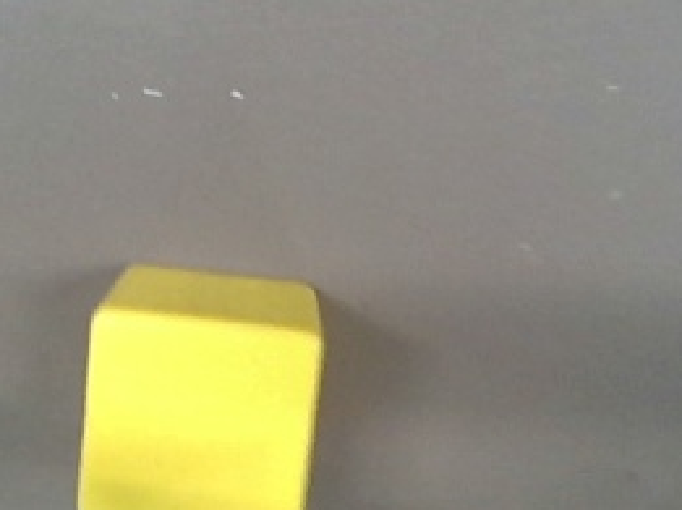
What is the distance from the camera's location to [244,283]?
25.7 centimetres

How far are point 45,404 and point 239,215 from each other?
0.239 ft

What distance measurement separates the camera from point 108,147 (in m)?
0.253

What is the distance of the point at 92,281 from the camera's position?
0.260 m

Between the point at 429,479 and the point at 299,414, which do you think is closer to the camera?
the point at 299,414

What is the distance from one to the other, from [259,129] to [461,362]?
0.080m

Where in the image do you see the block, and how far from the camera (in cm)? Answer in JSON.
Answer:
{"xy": [199, 404], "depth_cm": 22.3}

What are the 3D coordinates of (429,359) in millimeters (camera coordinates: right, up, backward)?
(23, -27, -266)

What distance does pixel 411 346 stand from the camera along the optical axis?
26.5 cm

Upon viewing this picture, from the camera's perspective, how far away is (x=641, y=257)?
26.1 centimetres

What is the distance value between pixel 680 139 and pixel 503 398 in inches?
3.14

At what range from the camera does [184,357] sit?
22.0 cm

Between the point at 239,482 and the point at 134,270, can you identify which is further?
the point at 134,270

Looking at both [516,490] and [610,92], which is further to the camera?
[516,490]

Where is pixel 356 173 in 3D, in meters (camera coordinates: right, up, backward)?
(0.004, 0.021, -0.255)

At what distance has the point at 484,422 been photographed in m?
0.270

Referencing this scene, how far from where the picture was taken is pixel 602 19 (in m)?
0.249

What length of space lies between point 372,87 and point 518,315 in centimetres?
7.0
